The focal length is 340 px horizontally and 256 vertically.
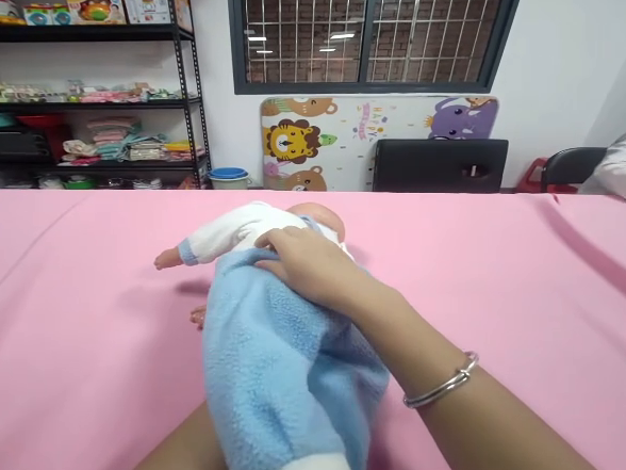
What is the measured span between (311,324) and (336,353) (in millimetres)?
41

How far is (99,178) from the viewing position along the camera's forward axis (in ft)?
7.391

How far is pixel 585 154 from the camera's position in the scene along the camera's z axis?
4.729 ft

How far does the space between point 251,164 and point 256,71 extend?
136.3 centimetres

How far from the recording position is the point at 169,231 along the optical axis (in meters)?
0.615

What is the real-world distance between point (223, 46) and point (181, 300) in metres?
2.134

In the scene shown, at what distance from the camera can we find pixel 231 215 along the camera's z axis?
0.401 metres

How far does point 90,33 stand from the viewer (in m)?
1.589

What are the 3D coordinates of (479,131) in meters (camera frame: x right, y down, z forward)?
(1.213, -1.004, 2.512)

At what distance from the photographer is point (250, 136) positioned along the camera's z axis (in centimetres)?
214.0

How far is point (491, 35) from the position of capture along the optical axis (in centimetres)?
210.7

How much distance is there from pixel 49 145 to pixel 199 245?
2452 mm

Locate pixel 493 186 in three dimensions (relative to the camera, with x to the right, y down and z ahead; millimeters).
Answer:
(1357, -501, 2695)

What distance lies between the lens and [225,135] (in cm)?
219.2

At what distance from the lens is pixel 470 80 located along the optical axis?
92.77 inches

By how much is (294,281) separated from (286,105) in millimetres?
2077

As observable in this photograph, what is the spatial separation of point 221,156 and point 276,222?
6.847ft

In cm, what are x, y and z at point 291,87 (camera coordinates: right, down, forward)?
(-13.3, -126.3, 205.7)
